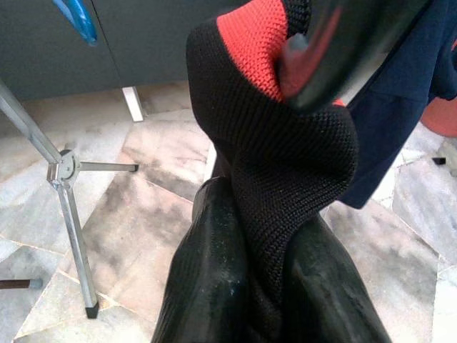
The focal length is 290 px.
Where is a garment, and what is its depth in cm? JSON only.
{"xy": [425, 78], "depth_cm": 29.7}
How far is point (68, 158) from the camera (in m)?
0.594
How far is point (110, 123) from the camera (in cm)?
106.5
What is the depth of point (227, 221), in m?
0.062
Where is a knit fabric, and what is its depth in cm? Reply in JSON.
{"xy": [290, 158], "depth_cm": 6.1}
